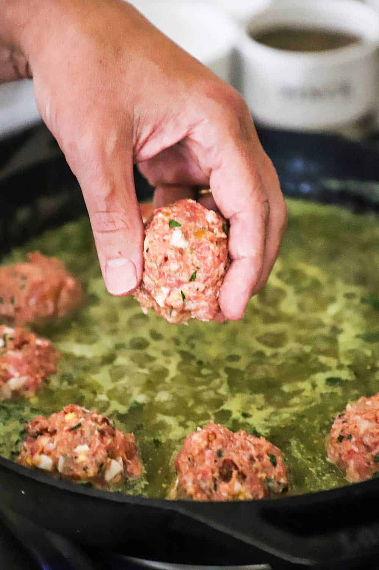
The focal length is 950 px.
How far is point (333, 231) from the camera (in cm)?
55.2
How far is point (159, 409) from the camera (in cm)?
43.6
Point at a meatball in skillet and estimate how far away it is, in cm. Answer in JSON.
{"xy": [81, 447], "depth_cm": 39.0}
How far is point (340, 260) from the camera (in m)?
0.53
